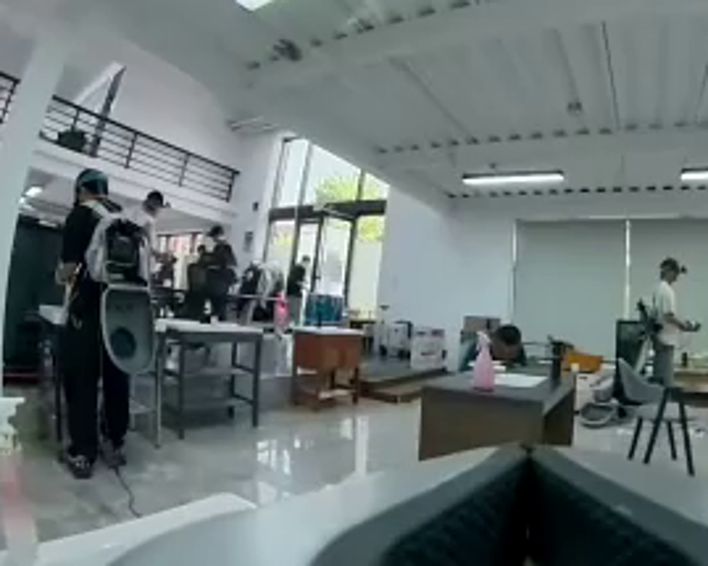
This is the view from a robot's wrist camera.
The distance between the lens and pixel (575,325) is 4.600 meters.
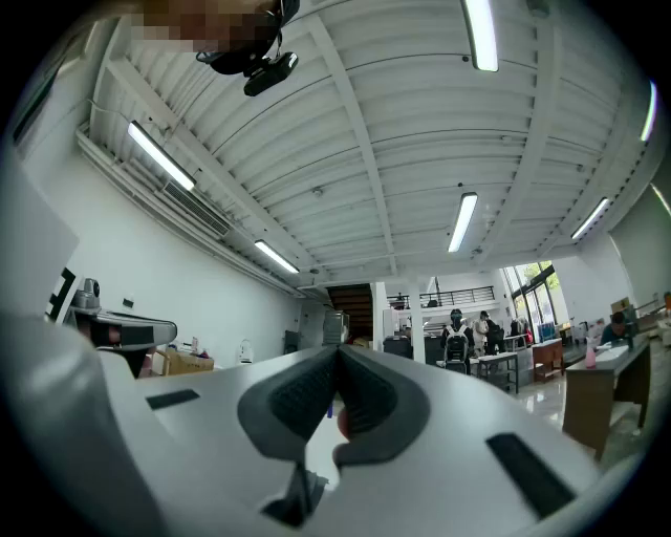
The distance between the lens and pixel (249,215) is 2.337 meters.
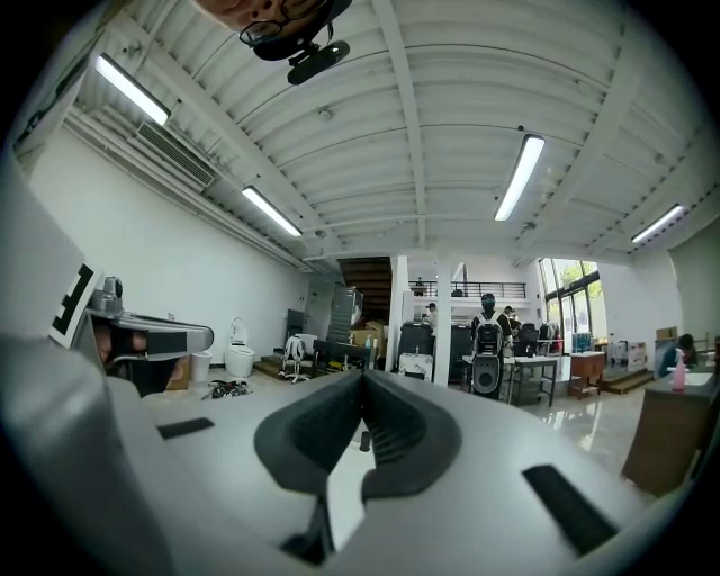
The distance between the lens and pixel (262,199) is 1.894 meters.
